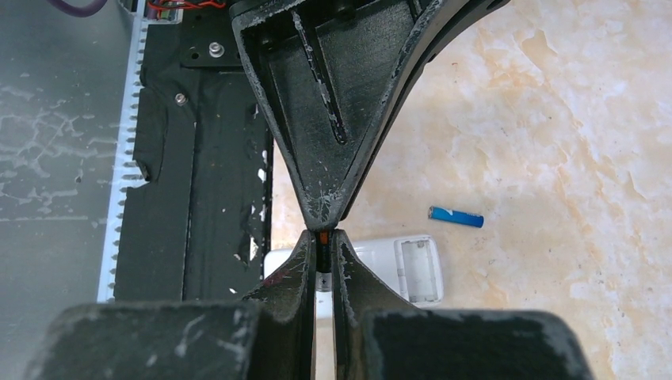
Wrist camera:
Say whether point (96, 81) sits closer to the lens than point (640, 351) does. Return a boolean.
false
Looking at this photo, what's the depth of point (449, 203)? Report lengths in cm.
roughly 28.5 centimeters
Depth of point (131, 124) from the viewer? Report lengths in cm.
roughly 29.3 centimeters
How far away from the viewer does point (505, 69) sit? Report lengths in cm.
roughly 31.2 centimeters
